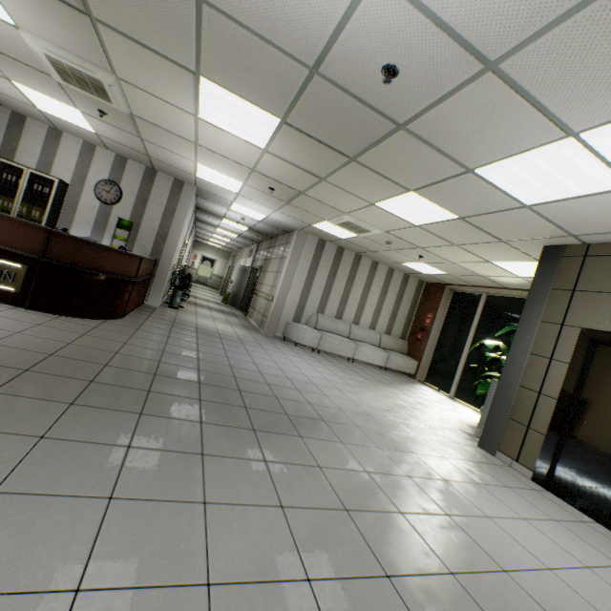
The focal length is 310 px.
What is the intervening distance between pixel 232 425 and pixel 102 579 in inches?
65.1

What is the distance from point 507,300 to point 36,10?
9.91m

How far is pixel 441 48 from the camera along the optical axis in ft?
6.97

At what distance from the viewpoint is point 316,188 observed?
541 cm

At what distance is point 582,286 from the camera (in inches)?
163

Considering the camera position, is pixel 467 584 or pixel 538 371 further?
pixel 538 371

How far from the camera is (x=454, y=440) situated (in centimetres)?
468

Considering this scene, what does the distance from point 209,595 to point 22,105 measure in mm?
8709

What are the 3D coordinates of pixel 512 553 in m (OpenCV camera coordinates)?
(1.55, 1.86, 2.30)

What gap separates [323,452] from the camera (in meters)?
2.92

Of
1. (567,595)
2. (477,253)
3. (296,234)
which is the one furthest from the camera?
(296,234)

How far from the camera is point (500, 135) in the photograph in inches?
108

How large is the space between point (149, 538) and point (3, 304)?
4.58 meters

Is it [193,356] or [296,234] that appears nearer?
[193,356]

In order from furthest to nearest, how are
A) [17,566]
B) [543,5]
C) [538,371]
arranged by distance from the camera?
[538,371] > [543,5] > [17,566]

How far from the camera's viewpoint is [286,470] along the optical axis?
7.98ft

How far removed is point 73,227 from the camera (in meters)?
7.18

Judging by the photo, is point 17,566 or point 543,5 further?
point 543,5

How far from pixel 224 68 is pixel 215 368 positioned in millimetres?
3587

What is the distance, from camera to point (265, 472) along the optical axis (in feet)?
7.61

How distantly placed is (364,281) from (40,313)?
8.06m

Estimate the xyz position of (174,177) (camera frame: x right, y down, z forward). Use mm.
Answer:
(-3300, -3228, 7680)

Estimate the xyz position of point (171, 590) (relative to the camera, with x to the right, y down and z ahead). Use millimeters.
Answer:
(-561, 1192, 1278)
